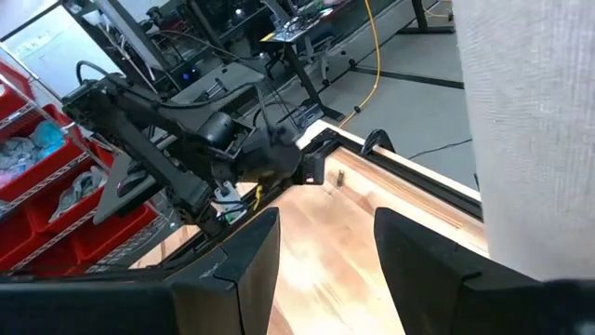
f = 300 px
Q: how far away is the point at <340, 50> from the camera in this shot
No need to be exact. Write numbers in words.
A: Three hundred sixty-one centimetres
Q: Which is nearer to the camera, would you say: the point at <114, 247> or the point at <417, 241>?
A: The point at <417, 241>
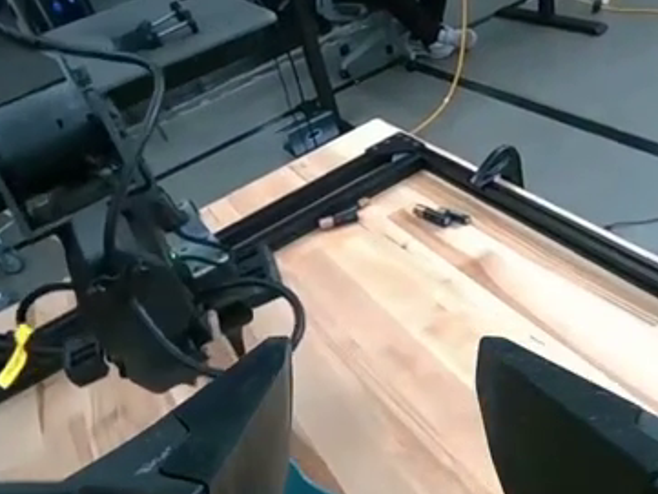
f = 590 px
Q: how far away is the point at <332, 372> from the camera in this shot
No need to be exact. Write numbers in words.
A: Fifty-five centimetres
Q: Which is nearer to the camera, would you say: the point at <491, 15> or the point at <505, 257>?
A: The point at <505, 257>
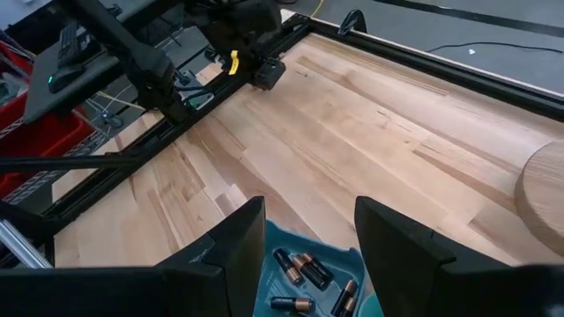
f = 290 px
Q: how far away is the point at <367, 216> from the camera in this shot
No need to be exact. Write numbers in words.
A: Nine centimetres
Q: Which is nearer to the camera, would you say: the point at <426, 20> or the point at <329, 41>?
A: The point at <329, 41>
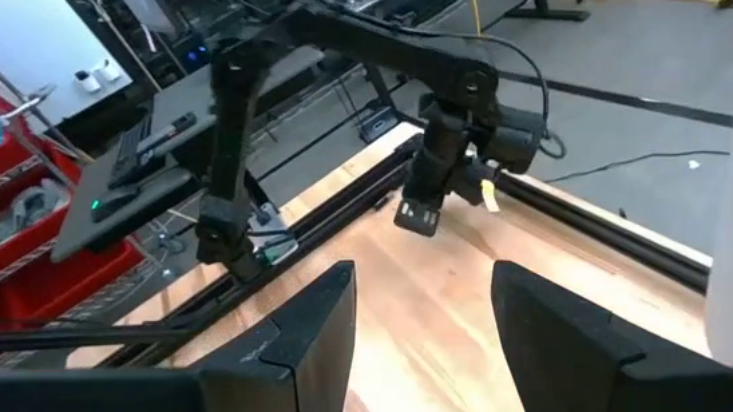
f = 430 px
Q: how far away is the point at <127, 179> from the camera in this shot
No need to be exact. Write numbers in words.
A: One hundred twelve centimetres
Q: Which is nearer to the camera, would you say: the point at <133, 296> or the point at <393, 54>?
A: The point at <393, 54>
